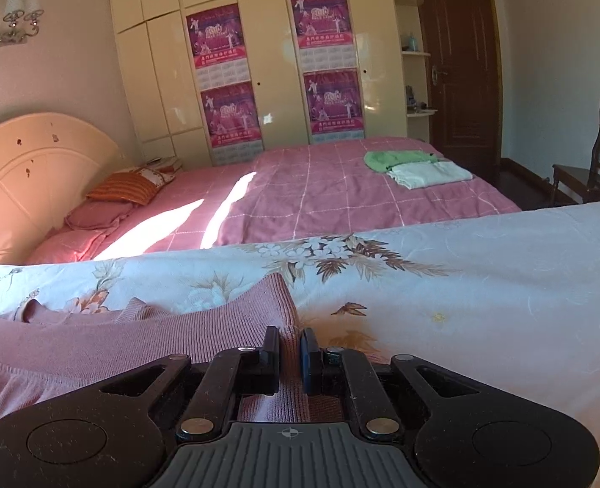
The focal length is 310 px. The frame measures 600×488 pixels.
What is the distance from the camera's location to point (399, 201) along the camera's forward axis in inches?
37.96

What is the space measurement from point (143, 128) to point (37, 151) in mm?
1136

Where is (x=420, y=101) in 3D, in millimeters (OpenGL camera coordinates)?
(1068, 1265, -2468)

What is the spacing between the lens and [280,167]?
145.7cm

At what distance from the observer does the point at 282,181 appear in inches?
49.92

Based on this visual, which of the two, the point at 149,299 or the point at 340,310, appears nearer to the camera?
the point at 340,310

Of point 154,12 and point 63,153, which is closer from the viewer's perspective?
point 63,153

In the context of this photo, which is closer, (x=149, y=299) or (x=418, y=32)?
(x=149, y=299)

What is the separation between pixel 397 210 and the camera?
2.981 feet

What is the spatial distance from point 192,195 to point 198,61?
1.21 m

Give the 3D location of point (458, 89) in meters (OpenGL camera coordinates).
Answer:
(1.476, 1.451, -2.429)

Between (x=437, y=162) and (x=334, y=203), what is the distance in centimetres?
55.3

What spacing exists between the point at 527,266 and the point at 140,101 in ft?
8.58

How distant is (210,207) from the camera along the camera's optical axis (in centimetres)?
128.7

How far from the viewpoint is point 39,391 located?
140mm

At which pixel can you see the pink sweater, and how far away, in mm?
(79, 347), 179 mm

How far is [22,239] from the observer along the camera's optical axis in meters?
1.05

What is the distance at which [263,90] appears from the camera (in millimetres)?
2112
